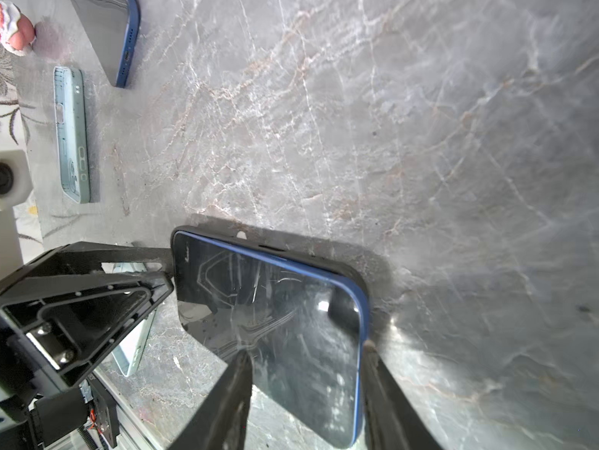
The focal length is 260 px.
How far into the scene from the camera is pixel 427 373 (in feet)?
0.338

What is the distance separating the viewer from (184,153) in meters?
0.187

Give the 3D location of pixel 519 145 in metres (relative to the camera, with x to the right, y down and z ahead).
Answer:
(0.066, -0.022, 0.076)

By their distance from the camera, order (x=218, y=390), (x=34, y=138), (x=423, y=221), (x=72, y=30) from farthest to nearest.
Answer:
(x=34, y=138), (x=72, y=30), (x=423, y=221), (x=218, y=390)

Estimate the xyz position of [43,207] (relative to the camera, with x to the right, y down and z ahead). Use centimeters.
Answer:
(-50.9, -3.3, 52.3)

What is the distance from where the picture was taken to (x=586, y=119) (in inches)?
2.62

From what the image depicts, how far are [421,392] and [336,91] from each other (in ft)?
0.399

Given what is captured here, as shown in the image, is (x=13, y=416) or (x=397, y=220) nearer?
(x=397, y=220)

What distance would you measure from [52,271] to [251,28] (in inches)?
7.69

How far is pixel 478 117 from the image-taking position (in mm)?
81

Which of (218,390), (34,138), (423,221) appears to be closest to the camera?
(218,390)

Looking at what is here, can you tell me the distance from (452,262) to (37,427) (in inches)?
22.20

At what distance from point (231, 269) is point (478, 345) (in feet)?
0.391

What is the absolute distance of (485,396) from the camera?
92 mm

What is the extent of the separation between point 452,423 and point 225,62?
0.195 meters

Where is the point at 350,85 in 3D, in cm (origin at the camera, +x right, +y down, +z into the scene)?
(2.1, -5.4, 10.5)

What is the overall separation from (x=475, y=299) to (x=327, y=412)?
0.276ft

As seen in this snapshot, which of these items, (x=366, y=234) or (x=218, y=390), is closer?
(x=218, y=390)

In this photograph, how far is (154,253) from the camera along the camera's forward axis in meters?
0.201

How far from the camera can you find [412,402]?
109 mm

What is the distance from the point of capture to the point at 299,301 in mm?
123

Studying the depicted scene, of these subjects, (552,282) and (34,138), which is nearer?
(552,282)

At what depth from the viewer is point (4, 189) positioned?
0.157 metres
